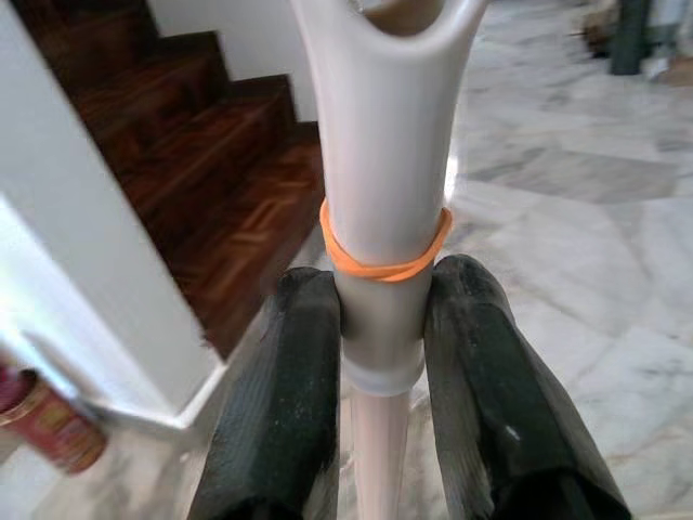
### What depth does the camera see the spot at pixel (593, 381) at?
89.3 cm

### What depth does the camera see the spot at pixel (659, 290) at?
103.9 cm

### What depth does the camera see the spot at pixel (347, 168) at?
6.7 cm

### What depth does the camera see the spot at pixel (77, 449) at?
91.6 cm

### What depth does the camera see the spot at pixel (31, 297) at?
76.8 cm

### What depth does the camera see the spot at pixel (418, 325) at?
9.4 cm

